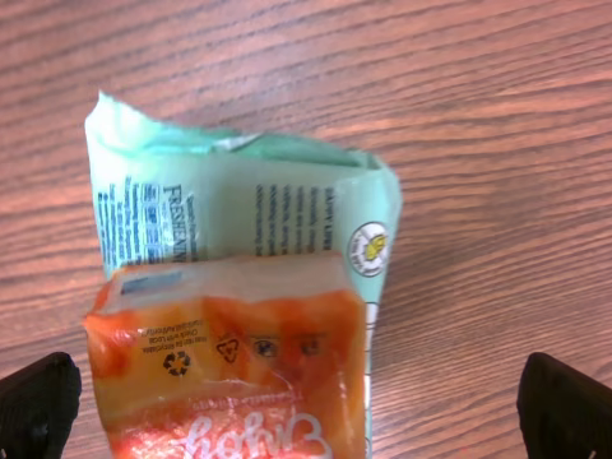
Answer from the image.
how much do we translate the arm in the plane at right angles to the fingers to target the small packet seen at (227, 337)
0.4 inches left; 0.8 inches up.
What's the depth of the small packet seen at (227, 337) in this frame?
3.0 inches.
